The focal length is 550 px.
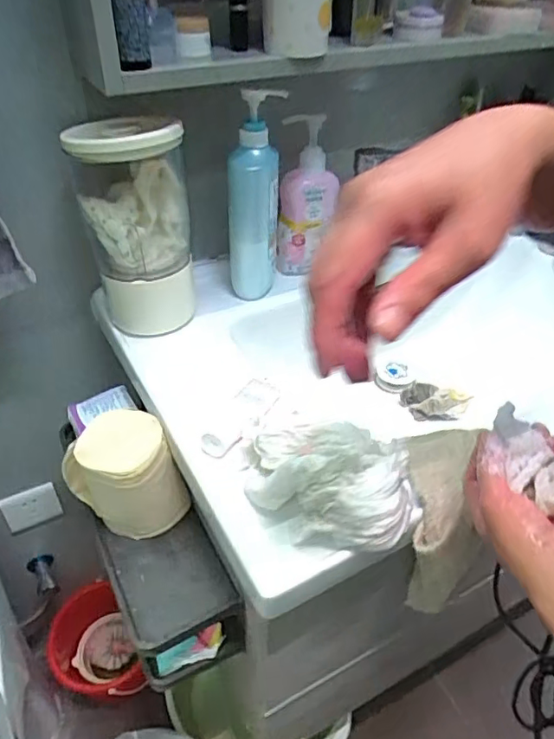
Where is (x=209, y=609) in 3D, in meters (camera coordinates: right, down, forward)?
(-0.069, 0.246, 0.567)

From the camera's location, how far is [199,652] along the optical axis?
2.043ft

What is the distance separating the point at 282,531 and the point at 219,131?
471 millimetres

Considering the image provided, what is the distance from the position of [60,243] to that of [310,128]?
1.139 feet

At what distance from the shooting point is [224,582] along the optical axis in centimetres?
59.0

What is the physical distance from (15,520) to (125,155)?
2.159ft

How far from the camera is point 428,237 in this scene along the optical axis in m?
0.25

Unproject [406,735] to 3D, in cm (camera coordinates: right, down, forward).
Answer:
(25.1, 71.0, 107.4)

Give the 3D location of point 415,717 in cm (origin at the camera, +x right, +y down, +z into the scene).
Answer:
(27.5, 68.9, 109.4)

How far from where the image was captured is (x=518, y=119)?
27.3cm

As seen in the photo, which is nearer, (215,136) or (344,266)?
(344,266)

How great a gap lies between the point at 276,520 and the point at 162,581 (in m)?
0.18

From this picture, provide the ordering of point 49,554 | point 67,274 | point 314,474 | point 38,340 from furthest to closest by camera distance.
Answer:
point 49,554, point 38,340, point 67,274, point 314,474

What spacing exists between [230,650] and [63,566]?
511 millimetres

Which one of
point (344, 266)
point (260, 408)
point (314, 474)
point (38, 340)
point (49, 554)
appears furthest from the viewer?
point (49, 554)

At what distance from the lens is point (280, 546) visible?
0.48 metres

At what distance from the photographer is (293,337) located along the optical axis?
0.79m

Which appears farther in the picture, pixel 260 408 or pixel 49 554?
pixel 49 554

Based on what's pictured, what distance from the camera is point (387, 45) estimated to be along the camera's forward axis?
0.63 meters

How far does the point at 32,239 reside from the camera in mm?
661

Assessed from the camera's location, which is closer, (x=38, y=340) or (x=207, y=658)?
(x=207, y=658)

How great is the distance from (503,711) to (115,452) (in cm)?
98.3

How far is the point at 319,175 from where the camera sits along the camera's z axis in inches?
29.76
